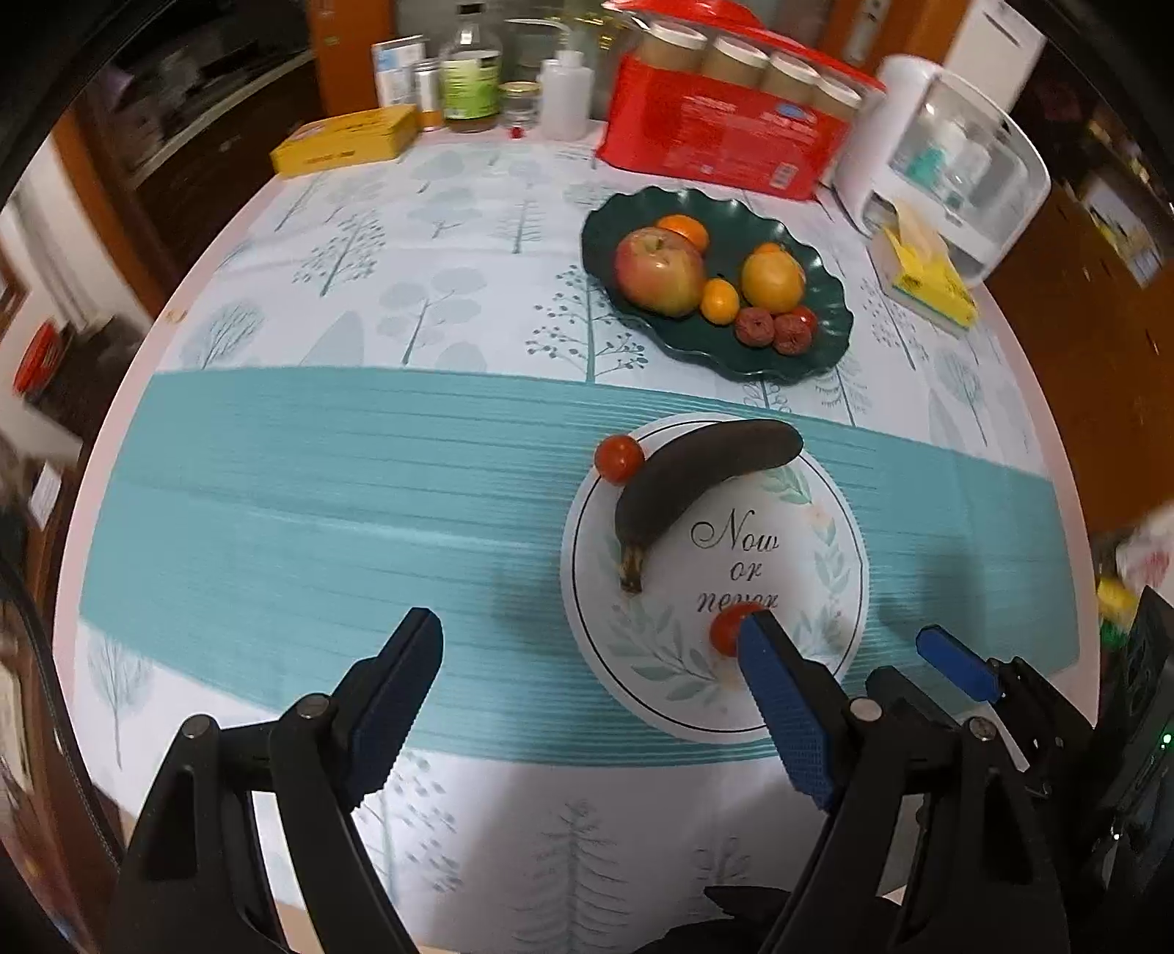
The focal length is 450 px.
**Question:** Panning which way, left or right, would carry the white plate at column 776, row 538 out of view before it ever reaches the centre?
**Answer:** Left

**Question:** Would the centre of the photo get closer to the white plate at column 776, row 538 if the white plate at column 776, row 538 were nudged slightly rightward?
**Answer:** No

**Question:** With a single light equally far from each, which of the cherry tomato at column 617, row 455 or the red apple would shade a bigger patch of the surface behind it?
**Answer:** The red apple

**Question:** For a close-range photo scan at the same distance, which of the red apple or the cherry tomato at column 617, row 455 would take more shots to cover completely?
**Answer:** The red apple

